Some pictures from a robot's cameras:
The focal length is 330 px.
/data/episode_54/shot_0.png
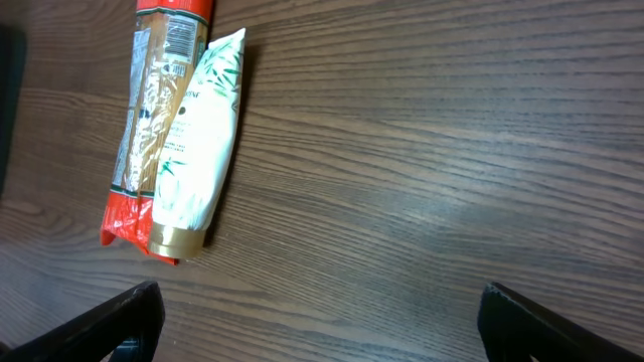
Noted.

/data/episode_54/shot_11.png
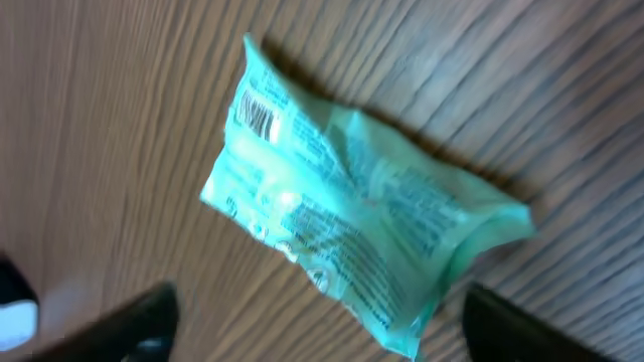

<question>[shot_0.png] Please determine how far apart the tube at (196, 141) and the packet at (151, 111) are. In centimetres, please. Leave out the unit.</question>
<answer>6.4</answer>
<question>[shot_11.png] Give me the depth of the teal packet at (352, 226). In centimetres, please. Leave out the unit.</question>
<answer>11.3</answer>
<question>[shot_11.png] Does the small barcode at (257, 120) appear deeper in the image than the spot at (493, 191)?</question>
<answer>yes</answer>
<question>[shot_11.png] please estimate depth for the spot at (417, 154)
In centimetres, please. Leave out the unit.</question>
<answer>11.4</answer>
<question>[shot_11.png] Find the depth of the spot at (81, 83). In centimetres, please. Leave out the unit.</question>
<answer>23.4</answer>
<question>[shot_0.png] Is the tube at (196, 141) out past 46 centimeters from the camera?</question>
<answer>no</answer>
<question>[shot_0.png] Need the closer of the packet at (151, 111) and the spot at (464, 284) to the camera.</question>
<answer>spot at (464, 284)</answer>
